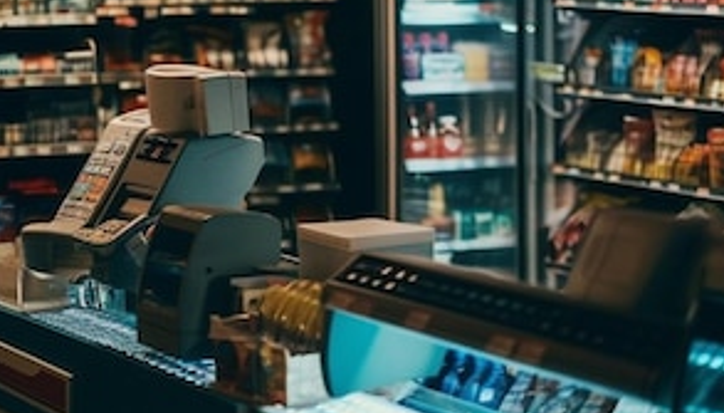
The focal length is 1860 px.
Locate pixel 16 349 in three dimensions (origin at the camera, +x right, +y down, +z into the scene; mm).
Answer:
(-922, 382, 4959)

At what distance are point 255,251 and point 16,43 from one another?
362 cm

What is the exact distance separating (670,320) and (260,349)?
0.99 meters

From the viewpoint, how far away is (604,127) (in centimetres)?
818

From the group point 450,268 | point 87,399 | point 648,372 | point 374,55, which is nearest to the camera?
point 648,372

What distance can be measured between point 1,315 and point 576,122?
373cm

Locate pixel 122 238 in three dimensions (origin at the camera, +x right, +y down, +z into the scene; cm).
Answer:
(-63, 8, 485)

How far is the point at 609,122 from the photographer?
8200mm

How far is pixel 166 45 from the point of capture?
8215mm

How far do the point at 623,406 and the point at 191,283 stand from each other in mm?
1194

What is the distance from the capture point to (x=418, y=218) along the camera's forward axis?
8.93 meters

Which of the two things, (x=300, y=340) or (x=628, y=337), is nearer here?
(x=628, y=337)

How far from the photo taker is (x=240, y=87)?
507 cm

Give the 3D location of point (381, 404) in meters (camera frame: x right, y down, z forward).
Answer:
(0.04, 0.41, 3.84)

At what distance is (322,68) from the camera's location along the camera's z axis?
8.53 meters

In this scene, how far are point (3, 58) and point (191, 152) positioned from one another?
2648 mm

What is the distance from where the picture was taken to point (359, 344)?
150 inches

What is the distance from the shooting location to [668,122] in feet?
25.2

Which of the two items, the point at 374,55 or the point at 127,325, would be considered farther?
the point at 374,55

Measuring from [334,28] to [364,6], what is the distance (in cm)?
27

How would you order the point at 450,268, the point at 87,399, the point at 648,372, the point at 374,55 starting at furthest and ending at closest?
the point at 374,55
the point at 87,399
the point at 450,268
the point at 648,372

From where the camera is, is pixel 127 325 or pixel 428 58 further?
pixel 428 58

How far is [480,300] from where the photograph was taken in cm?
344
